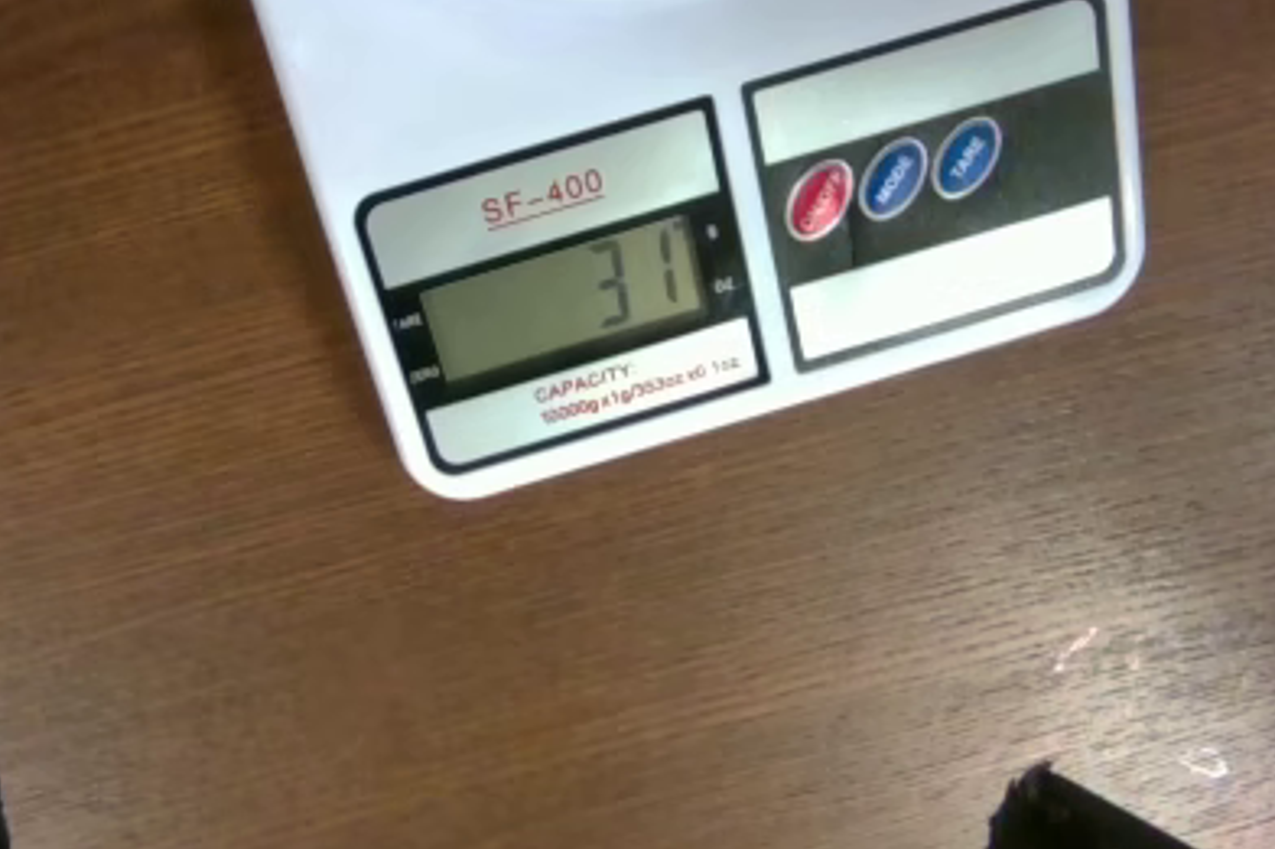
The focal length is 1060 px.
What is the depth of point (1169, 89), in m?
0.215
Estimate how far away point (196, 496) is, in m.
0.222
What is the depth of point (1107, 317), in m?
0.224
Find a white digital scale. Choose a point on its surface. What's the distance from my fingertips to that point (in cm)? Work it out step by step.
Where the fingertips would meet: pixel (505, 822), depth ≈ 9.5 cm
White digital scale: pixel (713, 99), depth ≈ 19.0 cm
Forward = object depth - fingertip depth = 19.0 - 9.5 = 9.5 cm
Right of the fingertips ≈ 3.7 cm
Down from the fingertips ≈ -9.7 cm
Total distance = √(forward² + right² + down²) = √(9.5² + 3.7² + (-9.7)²) = 14.1 cm
